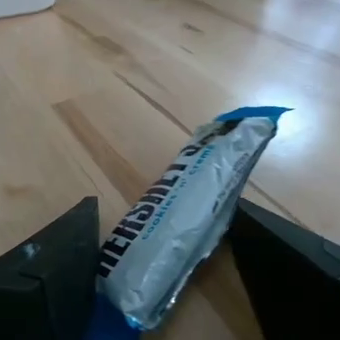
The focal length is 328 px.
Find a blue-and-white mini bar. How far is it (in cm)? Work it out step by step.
Pixel: (195, 217)
Endpoints: (145, 194), (216, 246)
Span in the image = sqrt((216 - 145)**2 + (246 - 194)**2) = 88 px
Physical span ~ 2.4 cm
Distance = focal length * physical span / span in the image = 328 * 2.4 / 88 = 8.9 cm
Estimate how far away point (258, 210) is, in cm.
9.5
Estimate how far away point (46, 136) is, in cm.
12.4
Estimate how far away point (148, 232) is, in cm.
8.3
